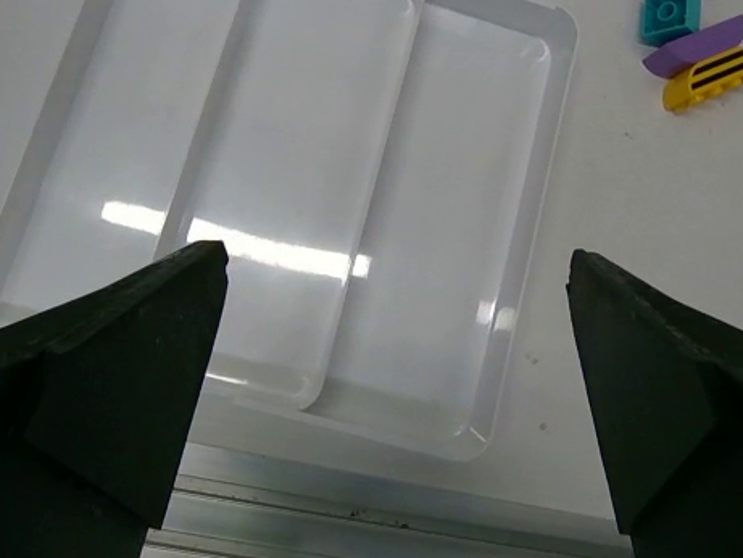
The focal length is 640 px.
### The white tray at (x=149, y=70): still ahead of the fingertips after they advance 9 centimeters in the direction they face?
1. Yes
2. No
1.

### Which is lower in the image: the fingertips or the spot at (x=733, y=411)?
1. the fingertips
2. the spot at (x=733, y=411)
2.

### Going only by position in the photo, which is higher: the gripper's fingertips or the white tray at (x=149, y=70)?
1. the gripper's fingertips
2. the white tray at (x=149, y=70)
2.

